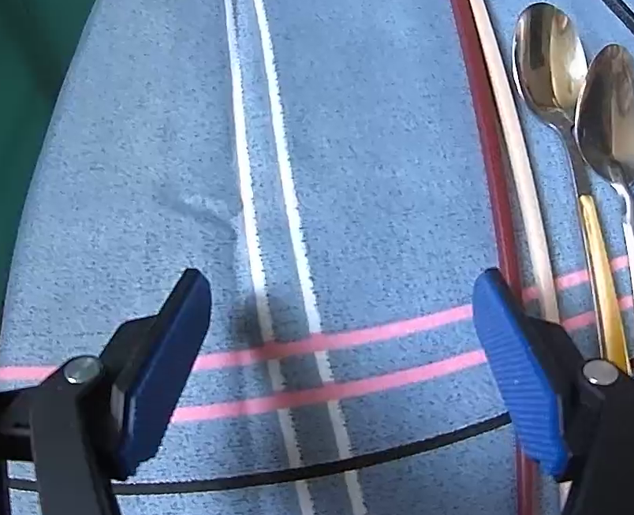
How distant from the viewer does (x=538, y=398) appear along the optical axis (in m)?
0.079

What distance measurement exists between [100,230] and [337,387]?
0.089 meters

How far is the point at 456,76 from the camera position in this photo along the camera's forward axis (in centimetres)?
17.5

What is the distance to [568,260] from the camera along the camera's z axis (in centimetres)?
15.0

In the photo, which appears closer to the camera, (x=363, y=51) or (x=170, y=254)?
(x=170, y=254)

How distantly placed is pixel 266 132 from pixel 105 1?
0.110 meters

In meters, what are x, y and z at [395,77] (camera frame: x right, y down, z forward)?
(0.030, -0.068, 0.173)

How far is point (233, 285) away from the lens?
0.145 meters

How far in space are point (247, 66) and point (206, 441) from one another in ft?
0.433

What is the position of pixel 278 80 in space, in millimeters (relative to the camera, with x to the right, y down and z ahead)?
(-15, -65, 171)

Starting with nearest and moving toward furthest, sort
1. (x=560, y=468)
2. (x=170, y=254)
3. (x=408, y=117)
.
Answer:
(x=560, y=468), (x=170, y=254), (x=408, y=117)

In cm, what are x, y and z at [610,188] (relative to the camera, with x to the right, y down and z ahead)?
(11.2, -2.1, 16.0)

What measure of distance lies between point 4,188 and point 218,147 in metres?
0.546

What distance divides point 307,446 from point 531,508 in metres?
0.069

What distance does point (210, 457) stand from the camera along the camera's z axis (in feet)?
0.417

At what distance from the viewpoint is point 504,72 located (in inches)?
6.79

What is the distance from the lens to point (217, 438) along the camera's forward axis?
12.9 cm

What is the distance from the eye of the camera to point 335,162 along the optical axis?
16.0 cm

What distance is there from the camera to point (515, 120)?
0.540 feet

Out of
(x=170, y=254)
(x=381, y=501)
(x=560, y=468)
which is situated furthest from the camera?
(x=170, y=254)

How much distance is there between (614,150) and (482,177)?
0.187ft

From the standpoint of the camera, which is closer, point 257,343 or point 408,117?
point 257,343

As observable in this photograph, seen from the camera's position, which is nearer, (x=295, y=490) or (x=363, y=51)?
(x=295, y=490)
